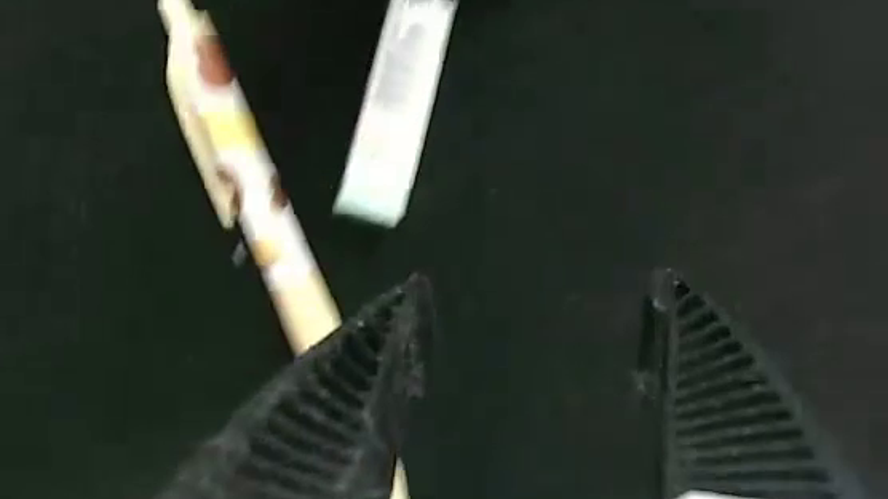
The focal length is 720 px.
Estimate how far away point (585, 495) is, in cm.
21.2
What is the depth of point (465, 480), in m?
0.203
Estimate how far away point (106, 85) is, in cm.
18.7
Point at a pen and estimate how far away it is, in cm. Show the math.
Location: (241, 170)
Endpoints: (204, 181), (266, 153)
Apparent size = √((266 − 204)² + (181 − 153)²) = 68 px
True size ≈ 1.7 cm
Distance = focal length × true size ÷ apparent size = 720 × 1.7 ÷ 68 = 18.0 cm
